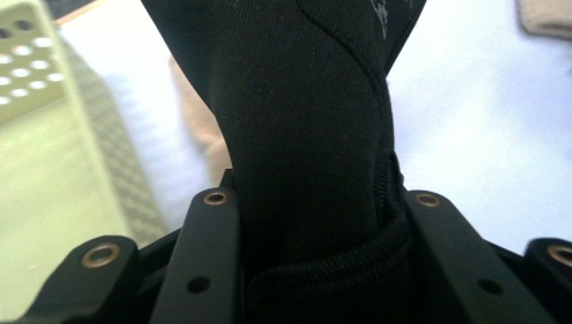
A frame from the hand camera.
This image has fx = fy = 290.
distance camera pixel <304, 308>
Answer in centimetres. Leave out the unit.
7
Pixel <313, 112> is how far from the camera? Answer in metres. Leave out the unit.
0.07
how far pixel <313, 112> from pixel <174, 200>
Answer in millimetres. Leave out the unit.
190
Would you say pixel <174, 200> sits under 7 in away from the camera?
no
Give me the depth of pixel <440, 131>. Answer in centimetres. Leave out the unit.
25
